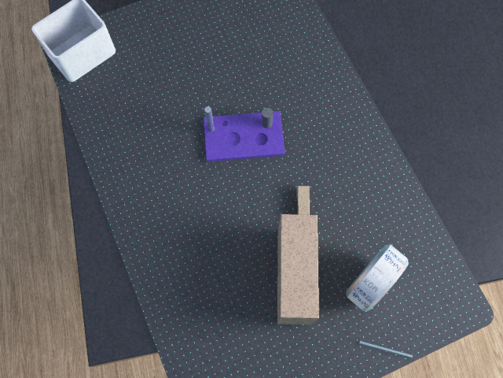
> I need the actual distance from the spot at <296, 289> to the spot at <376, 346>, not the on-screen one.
5.8 inches
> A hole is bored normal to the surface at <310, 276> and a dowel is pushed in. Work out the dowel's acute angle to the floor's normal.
0 degrees
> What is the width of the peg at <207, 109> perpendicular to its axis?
0.4 inches
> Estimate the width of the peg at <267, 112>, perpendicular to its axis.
0.6 inches
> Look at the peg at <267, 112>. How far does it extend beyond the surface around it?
1.4 inches
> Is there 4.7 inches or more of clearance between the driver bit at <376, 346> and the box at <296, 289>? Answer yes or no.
No
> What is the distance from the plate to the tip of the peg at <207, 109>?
2.5 inches
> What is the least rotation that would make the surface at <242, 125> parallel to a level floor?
0 degrees
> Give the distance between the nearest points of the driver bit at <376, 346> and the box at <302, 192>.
6.5 inches
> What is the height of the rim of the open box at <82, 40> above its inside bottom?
2.5 inches
